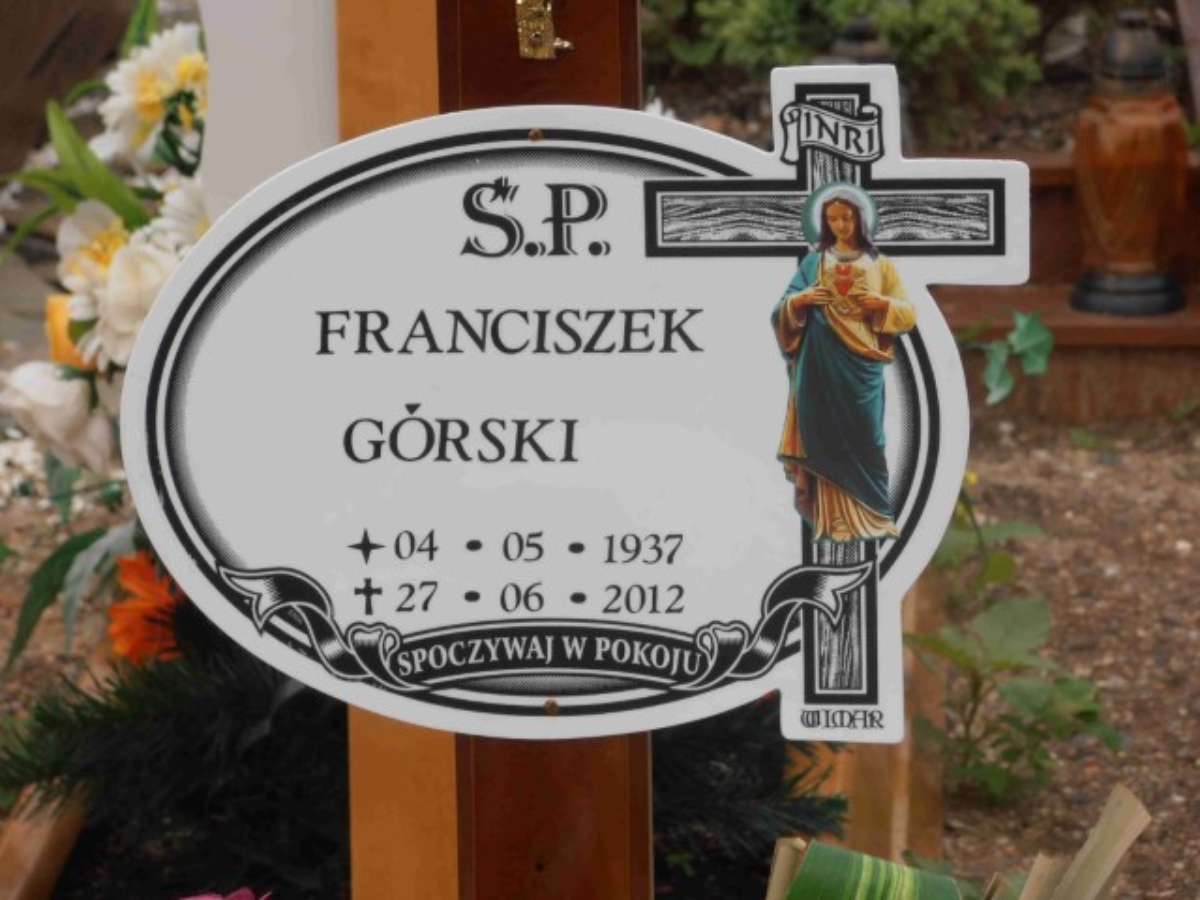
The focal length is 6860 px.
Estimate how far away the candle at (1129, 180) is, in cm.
657.0
